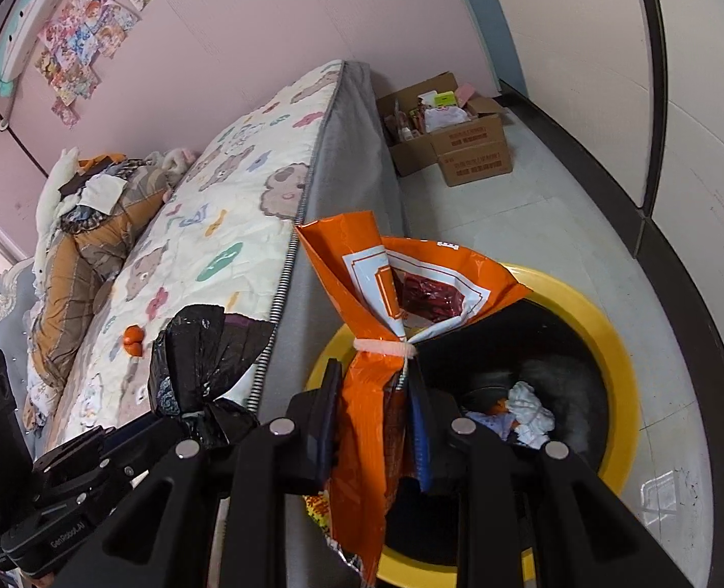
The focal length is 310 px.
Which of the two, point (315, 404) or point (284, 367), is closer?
point (315, 404)

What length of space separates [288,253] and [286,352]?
5.75 inches

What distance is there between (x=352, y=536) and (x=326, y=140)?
68.8 cm

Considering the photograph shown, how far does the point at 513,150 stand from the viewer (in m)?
1.13

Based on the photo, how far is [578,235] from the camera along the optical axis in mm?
791

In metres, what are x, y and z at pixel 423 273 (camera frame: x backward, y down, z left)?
(-0.130, -0.009, -0.026)

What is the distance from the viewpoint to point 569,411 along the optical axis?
270mm

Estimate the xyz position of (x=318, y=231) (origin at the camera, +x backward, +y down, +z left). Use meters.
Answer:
(-0.103, -0.021, 0.015)

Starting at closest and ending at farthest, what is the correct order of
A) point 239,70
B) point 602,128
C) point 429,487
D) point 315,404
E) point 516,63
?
point 429,487 → point 315,404 → point 602,128 → point 516,63 → point 239,70

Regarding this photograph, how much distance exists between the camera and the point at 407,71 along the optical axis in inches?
49.16

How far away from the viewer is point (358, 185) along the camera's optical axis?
1.969ft

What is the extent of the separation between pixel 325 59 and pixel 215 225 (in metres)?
1.18

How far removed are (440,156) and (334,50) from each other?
2.566 ft

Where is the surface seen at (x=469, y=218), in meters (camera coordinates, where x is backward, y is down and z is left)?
(-1.039, -0.268, -0.380)

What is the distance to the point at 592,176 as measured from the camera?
731 mm

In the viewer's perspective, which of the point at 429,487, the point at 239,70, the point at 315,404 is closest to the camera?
the point at 429,487

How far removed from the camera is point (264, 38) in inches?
42.39

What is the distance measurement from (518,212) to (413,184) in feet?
1.64

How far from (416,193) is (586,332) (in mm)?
1141

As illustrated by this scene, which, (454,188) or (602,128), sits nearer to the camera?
(602,128)

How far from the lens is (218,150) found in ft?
3.88

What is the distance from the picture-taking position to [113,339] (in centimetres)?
62.1

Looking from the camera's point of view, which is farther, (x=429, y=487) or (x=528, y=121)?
(x=528, y=121)
